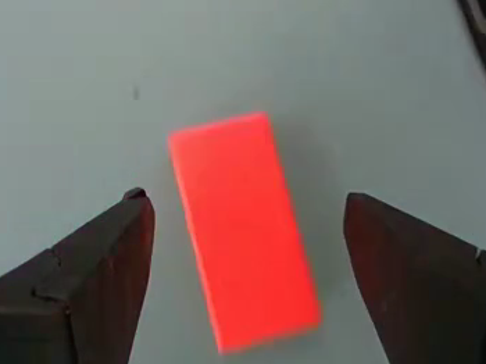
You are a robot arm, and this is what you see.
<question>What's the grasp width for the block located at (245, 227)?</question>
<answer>Roughly 3 cm</answer>
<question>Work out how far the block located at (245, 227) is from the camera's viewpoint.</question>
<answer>Roughly 12 cm</answer>
